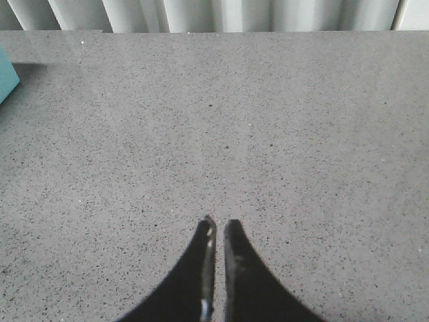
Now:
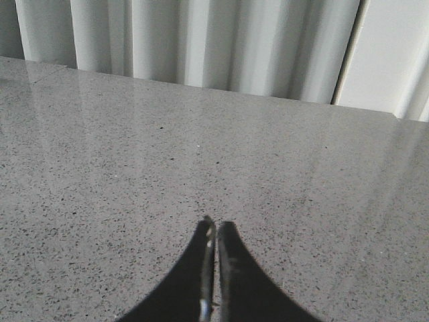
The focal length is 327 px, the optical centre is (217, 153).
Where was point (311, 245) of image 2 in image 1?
[369, 238]
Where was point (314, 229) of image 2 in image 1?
[372, 218]
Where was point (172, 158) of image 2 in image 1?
[227, 146]
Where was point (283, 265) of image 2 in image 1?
[343, 264]
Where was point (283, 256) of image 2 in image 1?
[343, 254]
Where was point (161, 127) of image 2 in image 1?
[210, 105]
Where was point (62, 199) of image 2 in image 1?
[142, 211]
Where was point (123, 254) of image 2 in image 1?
hidden
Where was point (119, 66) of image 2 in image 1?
[153, 20]
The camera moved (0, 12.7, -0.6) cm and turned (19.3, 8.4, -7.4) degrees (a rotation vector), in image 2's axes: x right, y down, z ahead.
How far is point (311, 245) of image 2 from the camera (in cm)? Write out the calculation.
Same point in image 1: (369, 238)
Lens distortion: small
Corrected for the turn = (369, 238) rotated by (-19.3, -8.4, 7.4) degrees = (313, 382)
Shift in y = 382 - 245 = 137 px
Pixels from centre = 382 - 153 = 229 px
Depth = (focal length · move down - pixels from centre · move ahead) / shift = (327 · 12.7 - 229 · (-0.6)) / 137 = (4152.9 - (-137.4)) / 137 = 4290.3 / 137 = 31.3 cm
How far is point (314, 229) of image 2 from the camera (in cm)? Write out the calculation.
Same point in image 1: (372, 218)
Lens distortion: small
Corrected for the turn = (372, 218) rotated by (-19.3, -8.4, 7.4) degrees = (316, 357)
Shift in y = 357 - 229 = 128 px
Pixels from centre = 357 - 153 = 204 px
Depth = (focal length · move down - pixels from centre · move ahead) / shift = (327 · 12.7 - 204 · (-0.6)) / 128 = (4152.9 - (-122.4)) / 128 = 4275.3 / 128 = 33.4 cm
